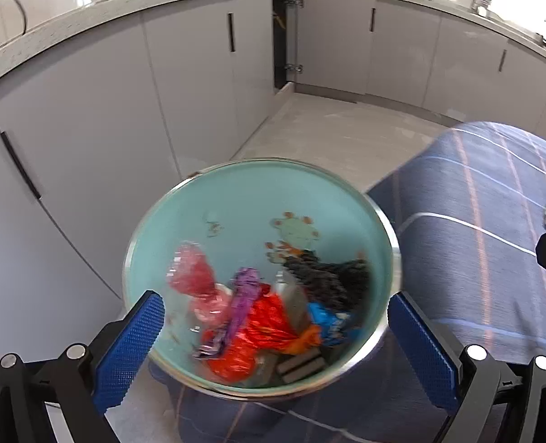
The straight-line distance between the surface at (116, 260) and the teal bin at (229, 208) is 50.5 centimetres.
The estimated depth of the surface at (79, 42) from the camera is 34.1 centimetres.
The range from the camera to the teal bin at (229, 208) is 31.3 centimetres.
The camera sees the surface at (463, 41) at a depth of 104.4 centimetres.
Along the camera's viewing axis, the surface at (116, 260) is 64.7 centimetres out.
